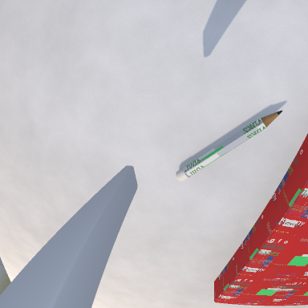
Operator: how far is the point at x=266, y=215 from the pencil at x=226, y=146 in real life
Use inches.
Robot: 2.9
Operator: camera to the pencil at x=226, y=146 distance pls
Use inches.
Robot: 5.5
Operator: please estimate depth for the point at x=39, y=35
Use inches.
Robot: 5.6
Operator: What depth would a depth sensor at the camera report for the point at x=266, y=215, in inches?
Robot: 6.3
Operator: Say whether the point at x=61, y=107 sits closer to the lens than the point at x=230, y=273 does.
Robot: Yes.
